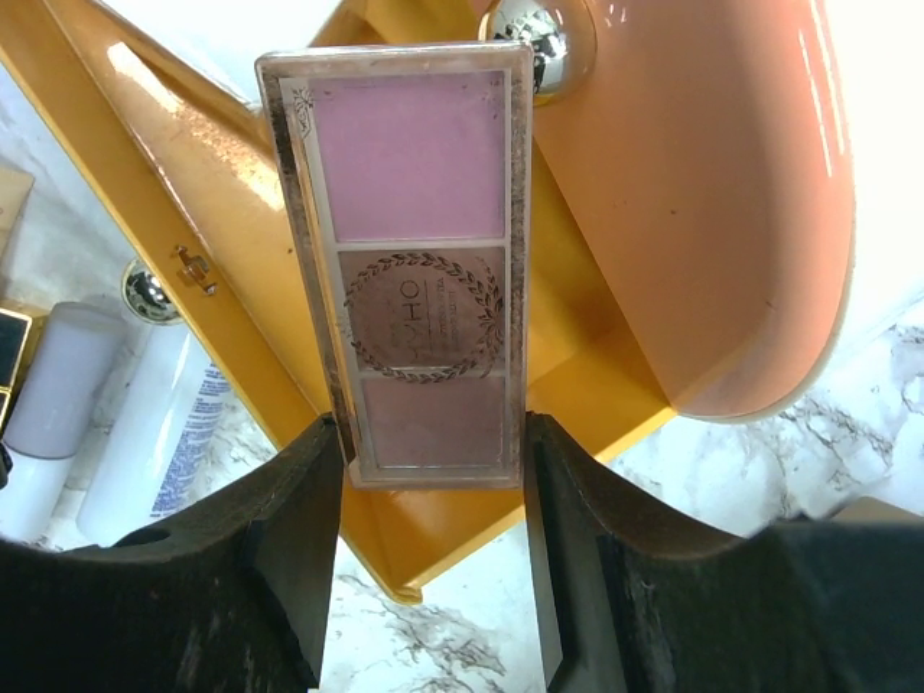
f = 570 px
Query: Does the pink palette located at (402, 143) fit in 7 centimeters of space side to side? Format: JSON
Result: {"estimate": true}
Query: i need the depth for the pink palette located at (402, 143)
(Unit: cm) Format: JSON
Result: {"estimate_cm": 10}
